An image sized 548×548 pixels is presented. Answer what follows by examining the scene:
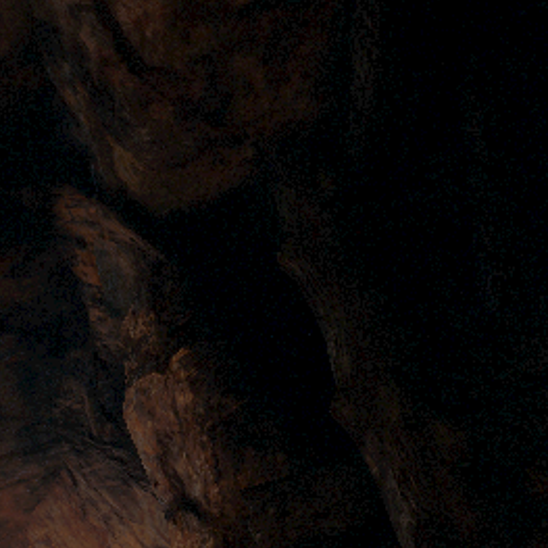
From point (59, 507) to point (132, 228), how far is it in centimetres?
409

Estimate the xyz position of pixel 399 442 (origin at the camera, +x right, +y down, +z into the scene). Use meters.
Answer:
(0.43, 0.56, 2.22)

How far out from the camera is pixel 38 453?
20.1 feet

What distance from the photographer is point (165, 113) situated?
2.85 metres

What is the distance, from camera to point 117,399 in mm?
4894

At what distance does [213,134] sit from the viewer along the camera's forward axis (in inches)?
117

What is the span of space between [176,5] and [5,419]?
395cm

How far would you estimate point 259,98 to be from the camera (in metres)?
2.82

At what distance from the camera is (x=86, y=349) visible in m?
5.07

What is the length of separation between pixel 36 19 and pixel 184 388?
1744mm

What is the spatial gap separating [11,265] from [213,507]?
2228 mm

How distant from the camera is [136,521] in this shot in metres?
6.34

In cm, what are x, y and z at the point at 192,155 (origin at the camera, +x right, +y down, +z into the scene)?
(-34, -54, 307)

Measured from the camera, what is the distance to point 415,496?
82.7 inches

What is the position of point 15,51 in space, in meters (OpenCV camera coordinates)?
(-1.12, -1.01, 3.17)

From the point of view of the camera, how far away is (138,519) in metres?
6.27
